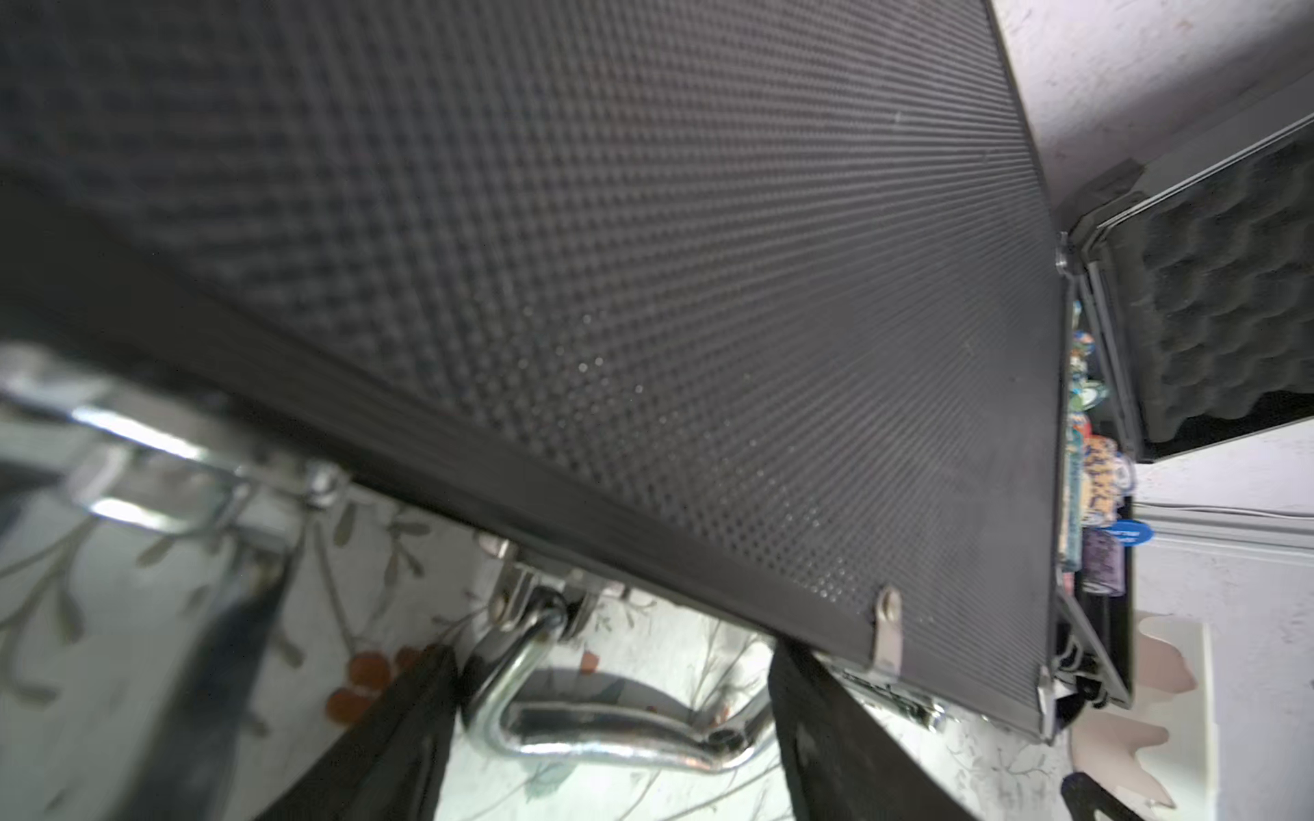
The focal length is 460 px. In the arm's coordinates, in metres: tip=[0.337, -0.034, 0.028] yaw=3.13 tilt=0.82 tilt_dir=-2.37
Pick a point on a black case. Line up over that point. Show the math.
Black case: at (641, 284)
Where the gripper would land: (576, 635)
Error right in the image ≈ -0.024 m, after correcting for the viewing angle (in raw pixels, the point is right of the landing spot)
Error up in the image ≈ 0.062 m
Image right, in the arm's axes = (cos(yaw), sin(yaw)) = (cos(3.13), sin(3.13)) = (-1.000, 0.012)
Image up, in the arm's axes = (-sin(yaw), cos(yaw)) = (-0.012, -1.000)
Move = error right * image right + error up * image up = -0.024 * (-1.000, 0.012) + 0.062 * (-0.012, -1.000) = (0.023, -0.062) m
New position = tip + move = (0.337, -0.034) + (0.023, -0.062) = (0.360, -0.096) m
Distance to move = sqrt(0.023^2 + (-0.062)^2) = 0.066 m
Already lined up (within 0.02 m)? 0.066 >= 0.02, so no
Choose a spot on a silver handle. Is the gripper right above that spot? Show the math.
Silver handle: at (612, 739)
Where the gripper would land: (576, 635)
Error right in the image ≈ 0.010 m
Error up in the image ≈ -0.027 m
Image right, in the arm's axes = (cos(yaw), sin(yaw)) = (cos(3.13), sin(3.13)) = (-1.000, 0.012)
Image up, in the arm's axes = (-sin(yaw), cos(yaw)) = (-0.012, -1.000)
Move = error right * image right + error up * image up = 0.010 * (-1.000, 0.012) + (-0.027) * (-0.012, -1.000) = (-0.010, 0.027) m
New position = tip + move = (0.337, -0.034) + (-0.010, 0.027) = (0.327, -0.007) m
Distance to move = sqrt((-0.010)^2 + 0.027^2) = 0.029 m
Lined up (within 0.02 m)? 0.029 >= 0.02, so no
